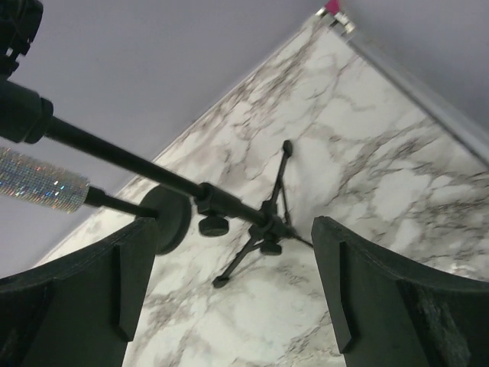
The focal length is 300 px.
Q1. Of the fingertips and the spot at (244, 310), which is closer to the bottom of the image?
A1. the spot at (244, 310)

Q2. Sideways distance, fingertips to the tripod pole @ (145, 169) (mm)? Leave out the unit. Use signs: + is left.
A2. 51

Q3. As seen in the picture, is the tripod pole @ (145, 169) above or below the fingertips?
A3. above

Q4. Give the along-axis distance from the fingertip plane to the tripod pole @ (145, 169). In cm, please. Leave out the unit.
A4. 3.5

